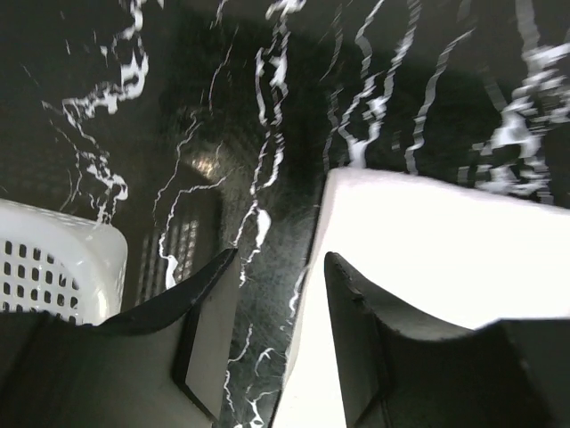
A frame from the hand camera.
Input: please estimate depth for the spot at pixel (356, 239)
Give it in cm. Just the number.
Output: 24.1
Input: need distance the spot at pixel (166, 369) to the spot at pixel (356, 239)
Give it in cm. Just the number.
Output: 19.1
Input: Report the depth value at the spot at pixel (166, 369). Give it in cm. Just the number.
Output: 6.4
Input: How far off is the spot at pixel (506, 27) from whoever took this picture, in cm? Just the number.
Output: 20.8
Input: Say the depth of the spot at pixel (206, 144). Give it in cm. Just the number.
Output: 22.6
